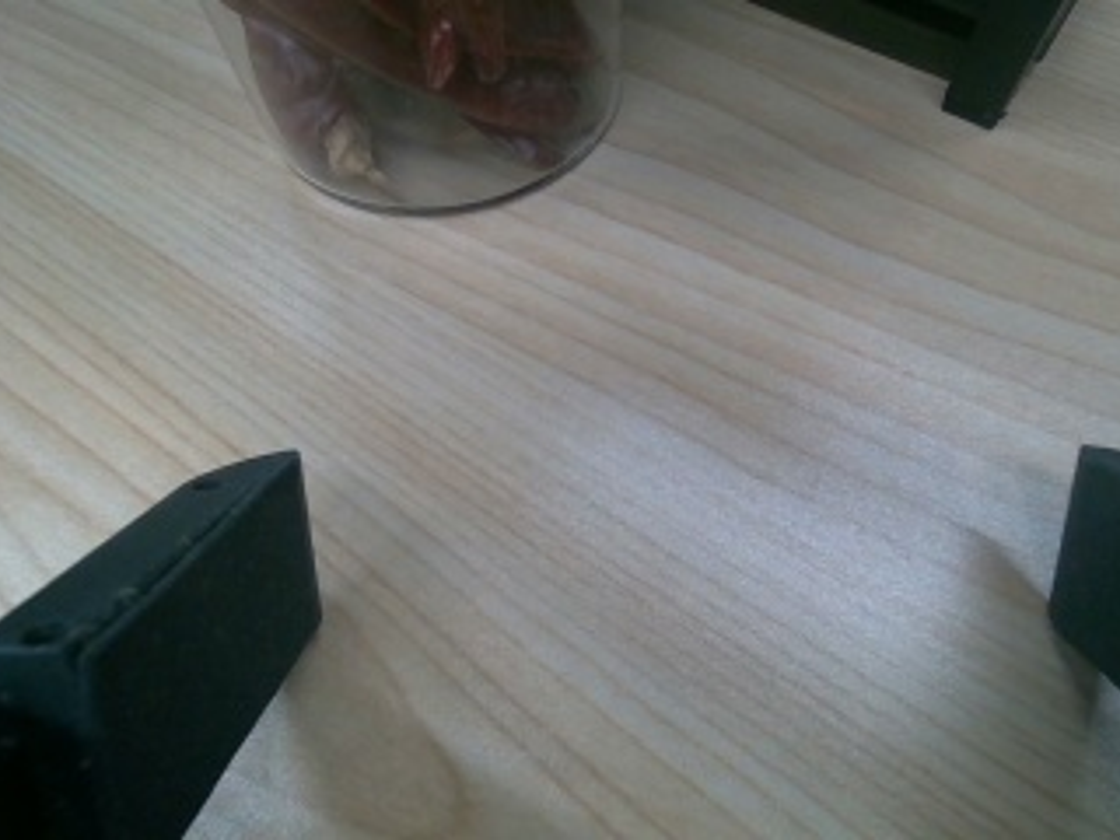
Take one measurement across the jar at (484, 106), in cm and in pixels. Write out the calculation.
Real size ≈ 5.7 cm
Endpoints: (257, 106), (614, 106)
Size in pixels = 614 − 257 = 357 px
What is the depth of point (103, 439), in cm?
10.7
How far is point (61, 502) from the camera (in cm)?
10.3
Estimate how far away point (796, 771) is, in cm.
8.7
